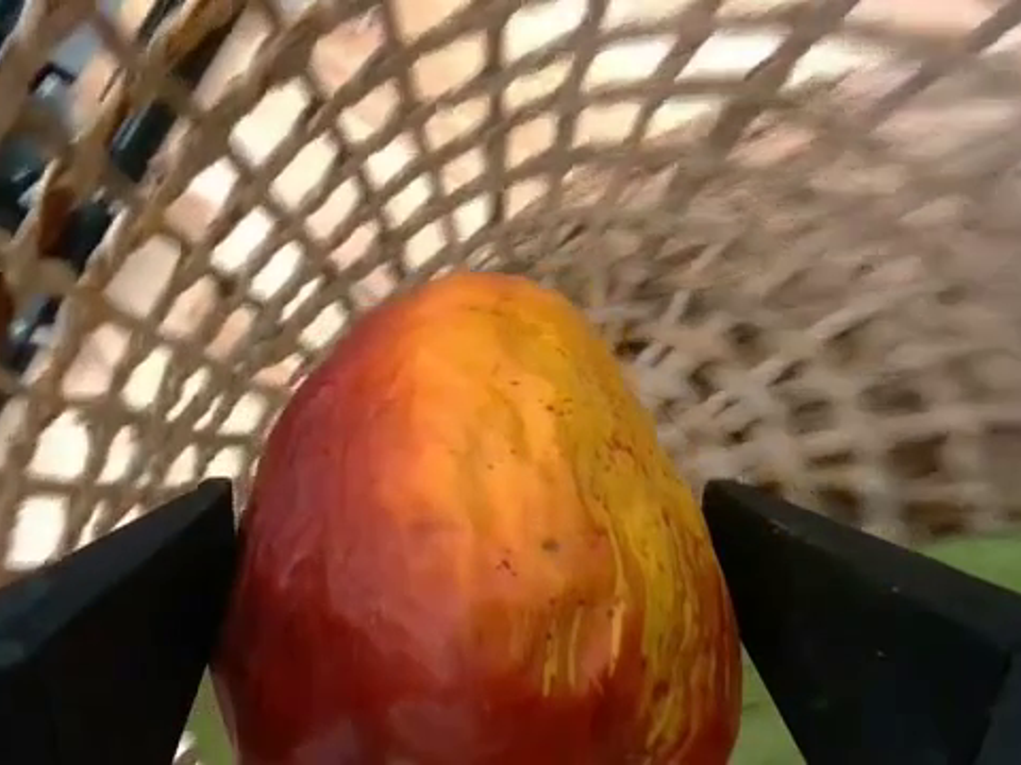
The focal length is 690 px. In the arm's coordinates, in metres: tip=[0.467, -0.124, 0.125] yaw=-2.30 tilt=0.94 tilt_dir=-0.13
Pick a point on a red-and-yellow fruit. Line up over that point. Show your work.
Red-and-yellow fruit: at (481, 530)
Where the gripper would land: (480, 507)
Offset right in the picture ≈ 0.017 m
Offset up in the picture ≈ -0.009 m
Picture right, in the arm's axes = (cos(yaw), sin(yaw)) = (cos(-2.30), sin(-2.30)) = (-0.666, -0.746)
Picture up, in the arm's axes = (-sin(yaw), cos(yaw)) = (0.746, -0.666)
Move = offset right × picture right + offset up × picture up = 0.017 × (-0.666, -0.746) + (-0.009) × (0.746, -0.666) = (-0.018, -0.007) m
New position = tip + move = (0.467, -0.124) + (-0.018, -0.007) = (0.449, -0.131) m
Length of the move = √((-0.018)² + (-0.007)²) = 0.019 m
Lined up before the move (within 0.02 m)? 0.019 < 0.02, so yes
